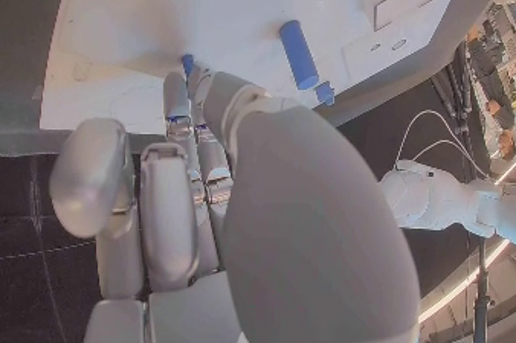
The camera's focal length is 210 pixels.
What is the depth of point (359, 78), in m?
0.317
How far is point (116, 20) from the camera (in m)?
0.097
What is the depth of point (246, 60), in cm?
18.2
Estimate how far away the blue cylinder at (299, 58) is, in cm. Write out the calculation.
Actual span: about 4.2 cm
Edge pixels: (287, 22), (310, 87)
Apparent span = sqrt((310 - 287)^2 + (87 - 22)^2) = 69 px
Depth = focal length * actual span / apparent span = 210 * 4.2 / 69 = 12.8 cm
